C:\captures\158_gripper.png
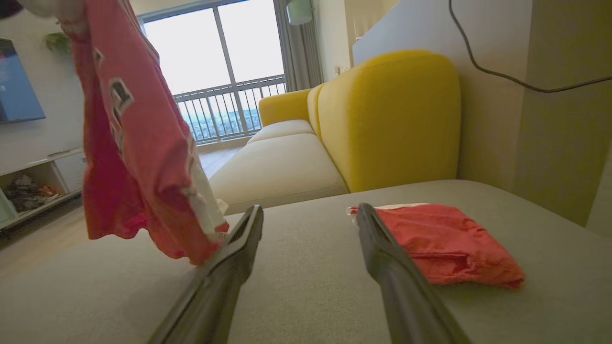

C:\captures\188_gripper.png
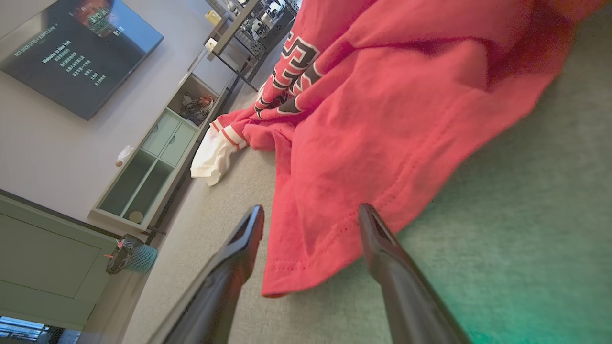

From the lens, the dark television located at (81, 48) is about 1.88 meters away.
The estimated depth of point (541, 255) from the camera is 0.07 meters.
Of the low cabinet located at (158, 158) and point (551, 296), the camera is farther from the low cabinet located at (158, 158).
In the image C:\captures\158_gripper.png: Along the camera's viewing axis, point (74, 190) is 2.15 meters out.
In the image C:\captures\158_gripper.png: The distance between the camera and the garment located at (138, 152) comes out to 0.21 meters.
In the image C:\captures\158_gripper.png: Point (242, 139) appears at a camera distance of 3.95 meters.
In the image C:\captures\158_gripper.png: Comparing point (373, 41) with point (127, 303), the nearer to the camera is point (127, 303).
